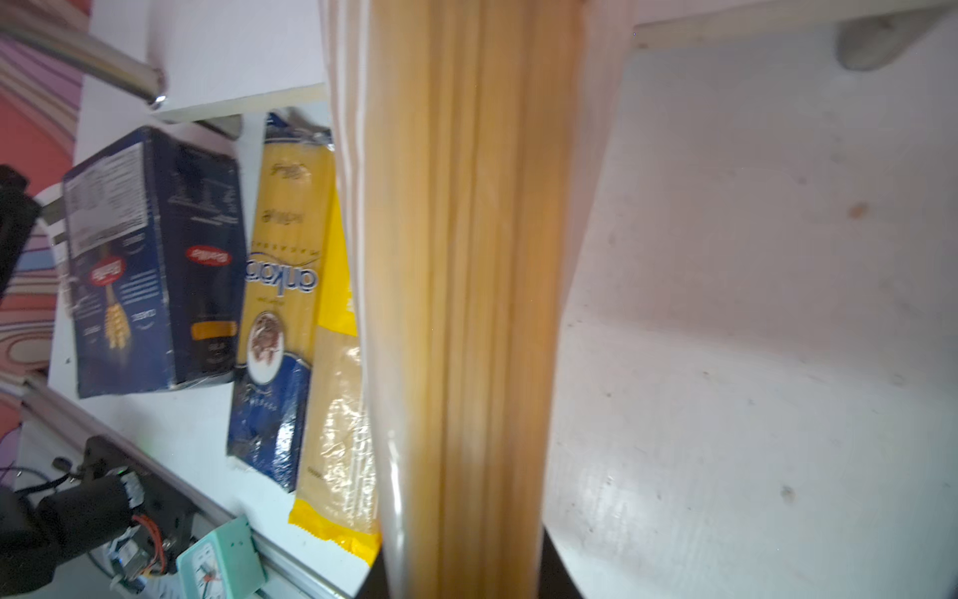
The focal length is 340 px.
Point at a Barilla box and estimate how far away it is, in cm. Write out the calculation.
Position in the image: (151, 198)
Edge pixels: (146, 126), (167, 389)
Size in the image = √((167 - 146)² + (389 - 126)²) = 264 px
True size ≈ 19.7 cm
Depth = focal length · true size / size in the image = 340 · 19.7 / 264 = 25.4 cm
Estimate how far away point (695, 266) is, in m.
0.191
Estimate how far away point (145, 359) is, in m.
0.267
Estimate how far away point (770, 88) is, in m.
0.181
